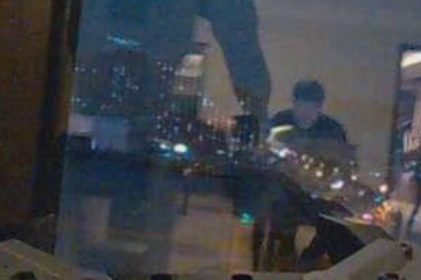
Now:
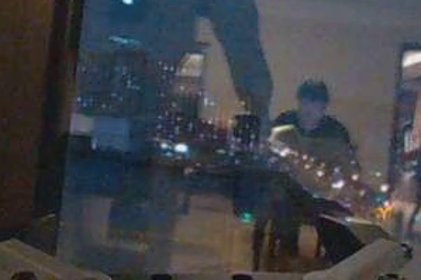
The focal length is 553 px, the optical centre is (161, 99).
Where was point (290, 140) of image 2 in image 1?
[289, 140]
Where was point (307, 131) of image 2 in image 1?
[306, 131]
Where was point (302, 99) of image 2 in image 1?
[300, 99]
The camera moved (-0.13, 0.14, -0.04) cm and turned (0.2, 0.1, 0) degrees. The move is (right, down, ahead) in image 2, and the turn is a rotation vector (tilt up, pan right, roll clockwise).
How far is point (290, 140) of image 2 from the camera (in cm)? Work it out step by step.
Same point in image 1: (289, 140)
Lens distortion: small
Corrected for the turn = (289, 140) rotated by (-0.2, -0.1, 0) degrees = (288, 142)
Shift in x = 288 - 290 = -2 px, too small to triangulate
Depth by eye ≈ 21.9 cm
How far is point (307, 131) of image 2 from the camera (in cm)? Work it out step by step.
Same point in image 1: (306, 131)
Lens distortion: small
Corrected for the turn = (306, 131) rotated by (-0.2, -0.1, 0) degrees = (305, 133)
Shift in x = 305 - 307 = -2 px, too small to triangulate
Depth by eye ≈ 22.0 cm
